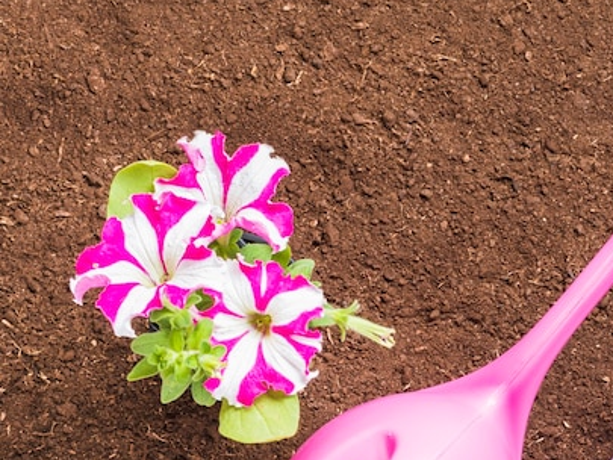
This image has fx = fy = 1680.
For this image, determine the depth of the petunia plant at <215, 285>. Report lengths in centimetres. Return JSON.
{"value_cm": 87.8}

